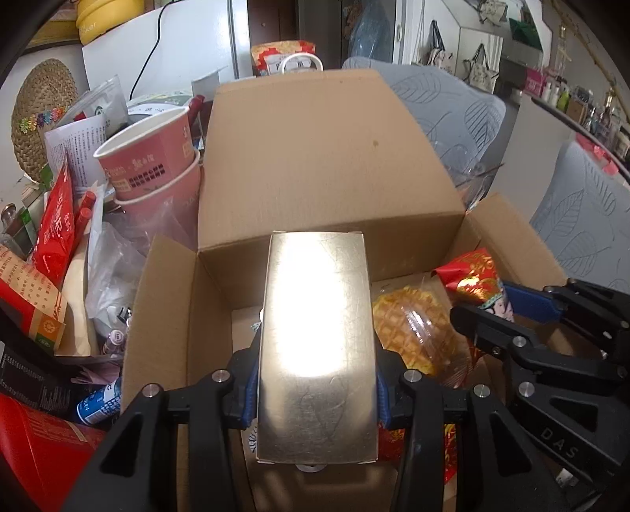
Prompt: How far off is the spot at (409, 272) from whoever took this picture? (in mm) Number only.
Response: 241

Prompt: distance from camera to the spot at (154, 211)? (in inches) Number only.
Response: 5.5

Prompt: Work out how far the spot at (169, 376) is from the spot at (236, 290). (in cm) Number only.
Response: 11.2

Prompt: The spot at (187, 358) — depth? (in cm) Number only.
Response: 11.5

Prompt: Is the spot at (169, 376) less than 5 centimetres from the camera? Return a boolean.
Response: false

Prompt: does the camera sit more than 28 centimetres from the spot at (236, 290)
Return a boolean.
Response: false

